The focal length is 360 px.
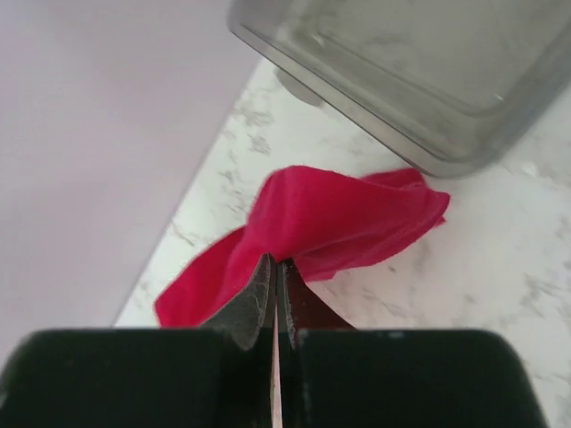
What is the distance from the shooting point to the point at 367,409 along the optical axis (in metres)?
0.030

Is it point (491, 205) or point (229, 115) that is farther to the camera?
point (229, 115)

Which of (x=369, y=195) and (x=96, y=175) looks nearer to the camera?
(x=369, y=195)

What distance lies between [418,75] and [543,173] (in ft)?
0.519

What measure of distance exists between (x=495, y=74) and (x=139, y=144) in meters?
0.487

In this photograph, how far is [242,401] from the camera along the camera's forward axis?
0.054 m

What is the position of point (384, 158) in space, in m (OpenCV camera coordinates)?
(0.107, -0.060, 0.392)

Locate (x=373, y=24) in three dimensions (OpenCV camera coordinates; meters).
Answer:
(0.104, -0.225, 0.424)

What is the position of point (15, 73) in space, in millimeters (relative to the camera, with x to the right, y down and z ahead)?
(-326, -170, 426)

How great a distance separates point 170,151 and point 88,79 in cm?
16.7

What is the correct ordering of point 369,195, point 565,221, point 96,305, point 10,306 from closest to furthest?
point 369,195 → point 565,221 → point 10,306 → point 96,305

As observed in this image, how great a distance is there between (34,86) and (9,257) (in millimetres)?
306

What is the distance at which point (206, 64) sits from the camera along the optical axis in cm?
53.7

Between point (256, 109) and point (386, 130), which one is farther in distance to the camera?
point (256, 109)

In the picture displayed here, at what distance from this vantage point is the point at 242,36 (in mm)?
463

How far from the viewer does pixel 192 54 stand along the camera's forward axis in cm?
51.7

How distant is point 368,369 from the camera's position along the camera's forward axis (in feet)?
0.105

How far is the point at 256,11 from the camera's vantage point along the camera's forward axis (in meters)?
0.489

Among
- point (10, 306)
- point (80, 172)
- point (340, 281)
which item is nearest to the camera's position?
point (340, 281)

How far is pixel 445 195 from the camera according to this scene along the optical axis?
1.056ft

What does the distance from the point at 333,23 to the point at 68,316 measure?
75.0cm

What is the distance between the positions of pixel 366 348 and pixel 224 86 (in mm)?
593

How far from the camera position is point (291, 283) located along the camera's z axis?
10.9cm
